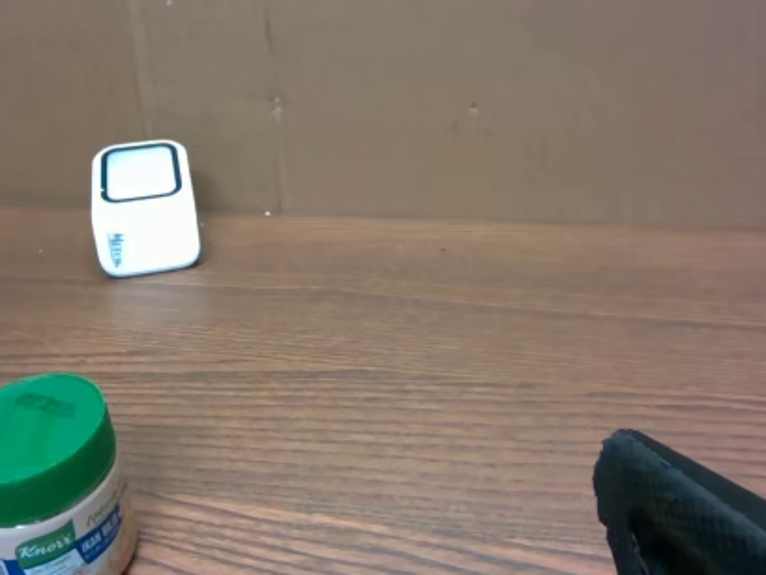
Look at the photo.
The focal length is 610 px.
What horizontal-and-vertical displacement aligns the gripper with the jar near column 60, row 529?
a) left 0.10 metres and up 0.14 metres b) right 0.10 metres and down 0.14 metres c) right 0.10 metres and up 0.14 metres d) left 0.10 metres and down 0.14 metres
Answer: d)
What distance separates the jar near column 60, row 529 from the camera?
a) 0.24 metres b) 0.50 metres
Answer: a)
